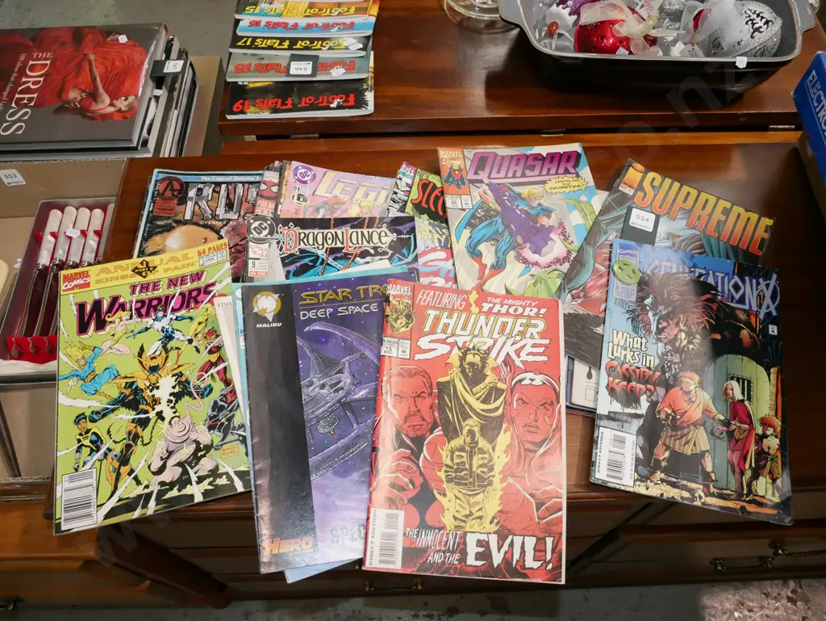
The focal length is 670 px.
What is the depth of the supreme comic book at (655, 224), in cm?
68.2
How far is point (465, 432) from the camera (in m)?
0.597
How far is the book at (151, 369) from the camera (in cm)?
62.0
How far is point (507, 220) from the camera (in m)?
0.705
